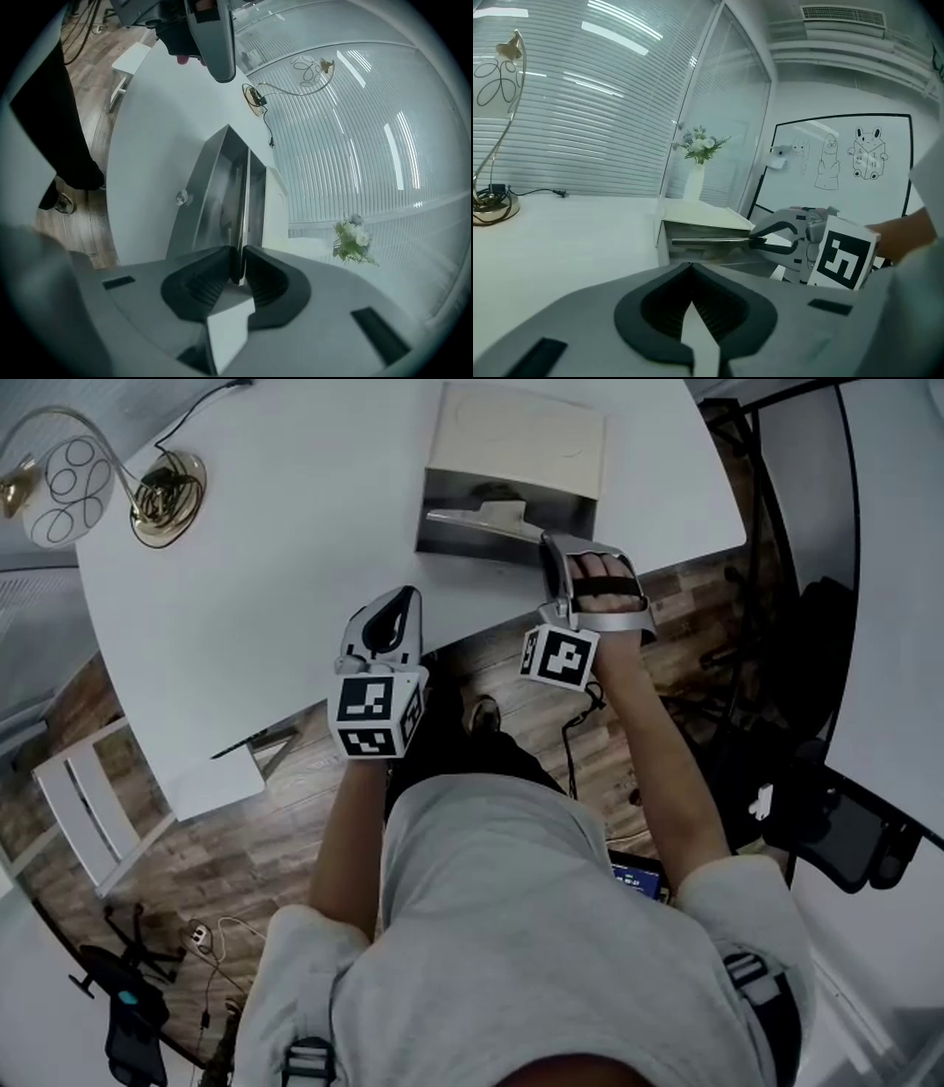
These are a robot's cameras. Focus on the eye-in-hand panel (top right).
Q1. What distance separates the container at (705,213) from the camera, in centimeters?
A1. 36.2cm.

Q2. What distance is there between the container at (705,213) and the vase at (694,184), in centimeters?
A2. 21.5cm.

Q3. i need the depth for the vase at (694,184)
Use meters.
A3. 0.551m.

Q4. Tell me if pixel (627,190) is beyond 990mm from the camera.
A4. No.

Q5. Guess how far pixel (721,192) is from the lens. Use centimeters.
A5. 114.6cm.

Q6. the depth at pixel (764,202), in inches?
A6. 51.0in.

